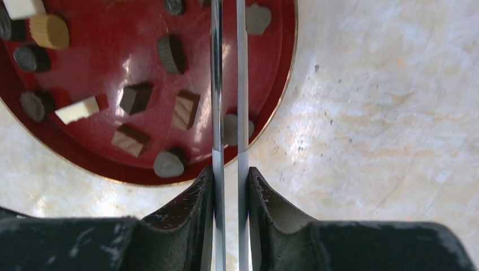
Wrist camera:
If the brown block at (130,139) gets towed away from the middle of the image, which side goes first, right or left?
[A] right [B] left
B
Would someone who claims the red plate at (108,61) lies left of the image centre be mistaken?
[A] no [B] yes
A
